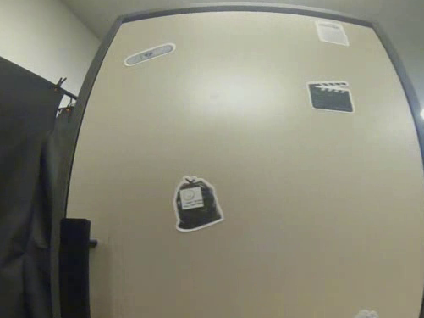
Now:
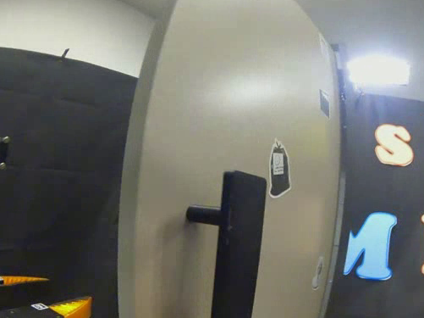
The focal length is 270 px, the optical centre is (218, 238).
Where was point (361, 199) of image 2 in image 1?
hidden
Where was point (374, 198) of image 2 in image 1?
hidden
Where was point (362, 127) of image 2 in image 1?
hidden
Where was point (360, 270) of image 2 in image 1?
hidden
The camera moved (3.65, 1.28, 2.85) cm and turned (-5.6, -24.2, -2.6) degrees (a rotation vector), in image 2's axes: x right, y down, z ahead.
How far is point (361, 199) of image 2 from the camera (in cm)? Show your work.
Same point in image 1: hidden, so can't triangulate
Estimated depth ≈ 95.6 cm
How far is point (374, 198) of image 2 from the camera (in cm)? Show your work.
Same point in image 1: hidden, so can't triangulate
Estimated depth ≈ 93.7 cm
